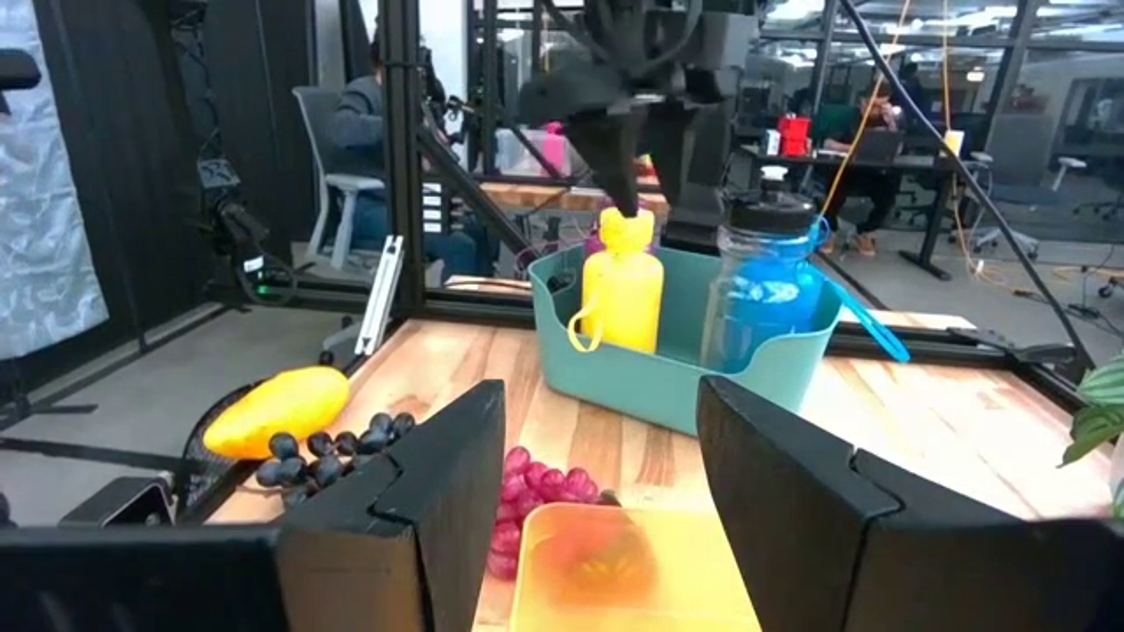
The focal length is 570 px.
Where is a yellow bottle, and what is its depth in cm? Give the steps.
Location: (617, 294)
Edges: (583, 276), (662, 284)
Apparent span = √((662 - 583)² + (284 - 276)²) = 79 px
True span ≈ 7.1 cm
Distance from the camera = focal length × true span / apparent span = 570 × 7.1 / 79 = 51.2 cm
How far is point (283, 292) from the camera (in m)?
0.756
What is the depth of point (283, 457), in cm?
37.9
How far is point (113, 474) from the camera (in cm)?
165.7
